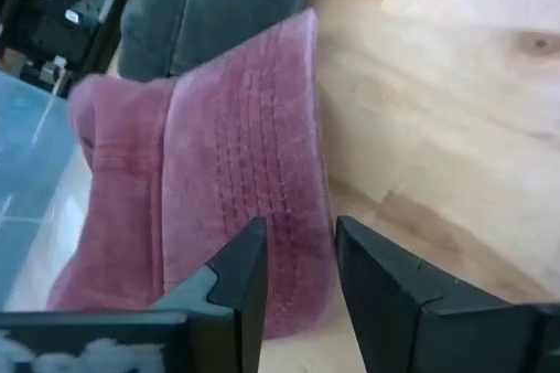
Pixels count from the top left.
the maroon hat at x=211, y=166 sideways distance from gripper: Left 36 millimetres.
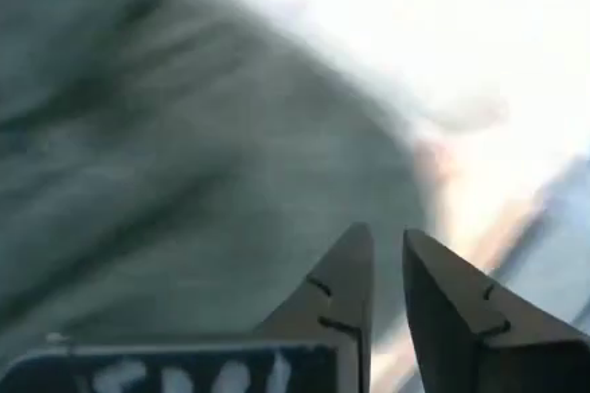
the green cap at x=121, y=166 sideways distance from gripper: Left 104 millimetres.
